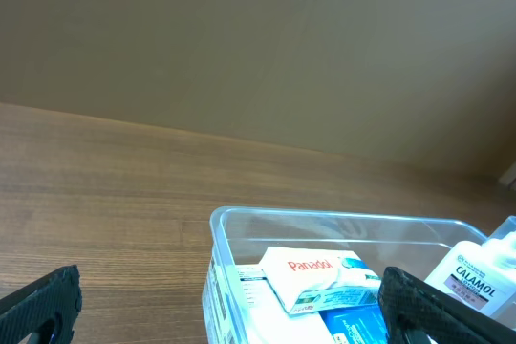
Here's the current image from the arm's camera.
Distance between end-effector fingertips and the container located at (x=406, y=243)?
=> 13.2 inches
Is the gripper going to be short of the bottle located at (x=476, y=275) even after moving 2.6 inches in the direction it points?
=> Yep
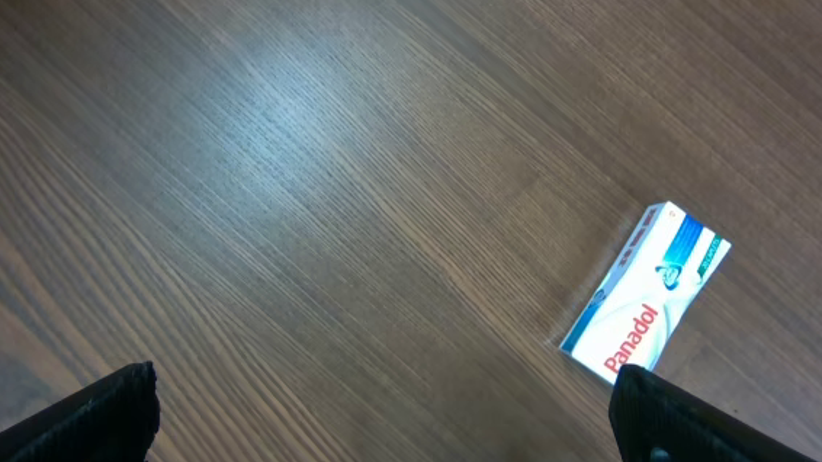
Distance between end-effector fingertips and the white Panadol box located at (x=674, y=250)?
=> 10.9 inches
